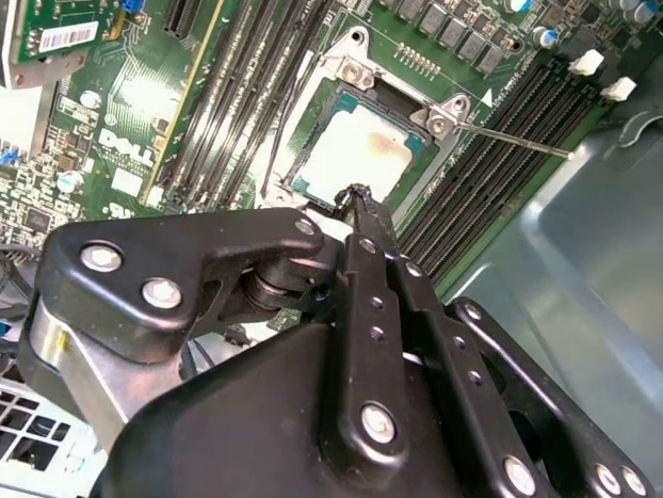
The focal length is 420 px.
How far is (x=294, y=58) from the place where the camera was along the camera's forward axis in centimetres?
18.4

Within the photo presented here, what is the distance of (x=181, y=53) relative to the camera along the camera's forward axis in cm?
18.4

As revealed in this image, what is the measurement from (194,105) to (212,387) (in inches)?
5.85

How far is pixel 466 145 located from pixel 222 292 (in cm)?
15.3

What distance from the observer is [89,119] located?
0.198 meters

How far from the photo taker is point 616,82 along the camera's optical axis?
17.8 centimetres

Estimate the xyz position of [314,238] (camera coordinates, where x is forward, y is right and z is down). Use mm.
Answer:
(115, -4, -3)

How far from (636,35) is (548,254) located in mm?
102

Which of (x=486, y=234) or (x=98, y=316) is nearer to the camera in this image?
(x=98, y=316)

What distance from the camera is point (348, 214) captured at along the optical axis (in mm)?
161

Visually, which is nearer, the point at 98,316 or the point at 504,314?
the point at 98,316

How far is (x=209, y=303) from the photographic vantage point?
0.329 ft

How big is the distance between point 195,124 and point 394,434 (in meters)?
0.174

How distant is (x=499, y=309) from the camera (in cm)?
21.2

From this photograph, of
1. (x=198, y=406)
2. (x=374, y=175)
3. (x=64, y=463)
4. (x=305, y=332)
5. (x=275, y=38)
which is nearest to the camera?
(x=198, y=406)

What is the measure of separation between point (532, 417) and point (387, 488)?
2.24 inches

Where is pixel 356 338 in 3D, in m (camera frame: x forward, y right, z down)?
(0.081, 0.005, 0.017)

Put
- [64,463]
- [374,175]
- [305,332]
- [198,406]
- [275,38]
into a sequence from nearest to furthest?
[198,406], [305,332], [275,38], [374,175], [64,463]

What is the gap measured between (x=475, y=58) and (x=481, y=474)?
0.173 meters

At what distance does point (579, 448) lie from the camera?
3.47 inches

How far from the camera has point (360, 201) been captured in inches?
6.39

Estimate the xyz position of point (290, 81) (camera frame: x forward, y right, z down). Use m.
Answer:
(0.189, -0.018, -0.075)

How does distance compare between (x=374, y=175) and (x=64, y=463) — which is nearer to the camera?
(x=374, y=175)
